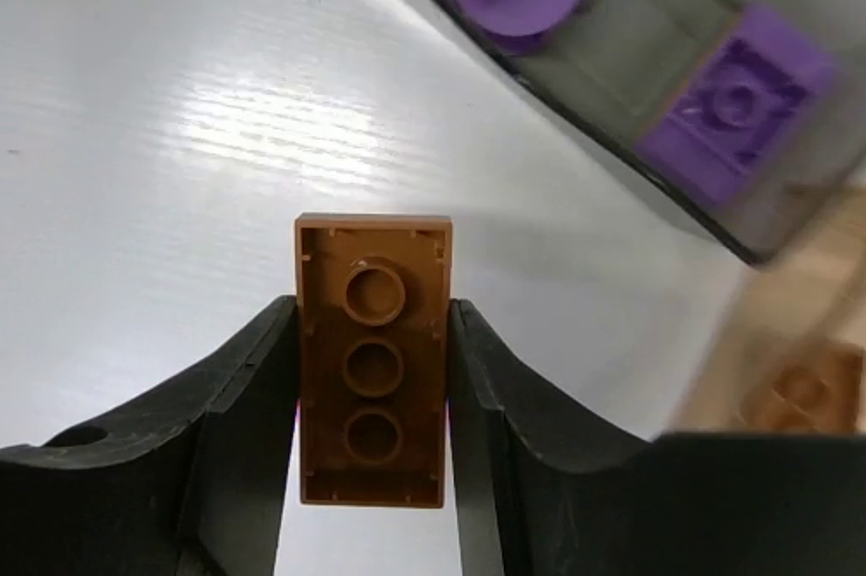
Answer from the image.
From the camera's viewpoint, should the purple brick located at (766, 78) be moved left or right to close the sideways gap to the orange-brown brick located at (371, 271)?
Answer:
Left.
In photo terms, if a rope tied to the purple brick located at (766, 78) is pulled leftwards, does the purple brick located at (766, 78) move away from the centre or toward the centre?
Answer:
Toward the centre.
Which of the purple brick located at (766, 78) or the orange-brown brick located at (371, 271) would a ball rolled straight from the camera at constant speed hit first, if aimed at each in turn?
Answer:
The orange-brown brick.
